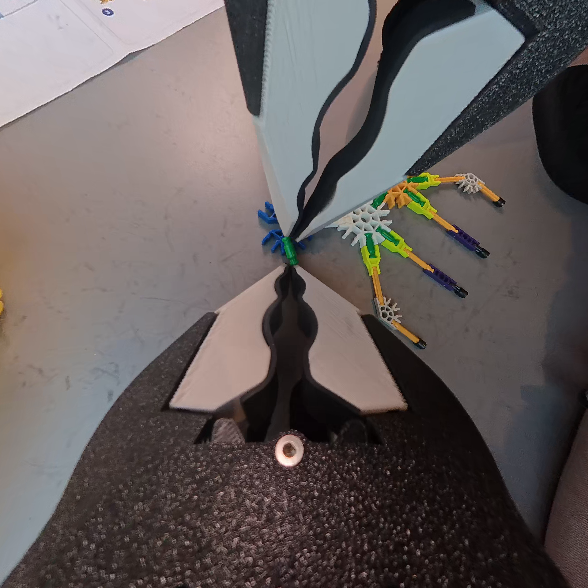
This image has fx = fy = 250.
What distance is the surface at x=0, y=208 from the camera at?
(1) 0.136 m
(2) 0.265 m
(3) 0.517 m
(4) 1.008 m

1

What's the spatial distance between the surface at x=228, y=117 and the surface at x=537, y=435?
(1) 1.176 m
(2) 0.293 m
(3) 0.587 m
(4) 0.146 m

2

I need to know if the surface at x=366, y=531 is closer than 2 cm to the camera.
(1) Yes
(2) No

2

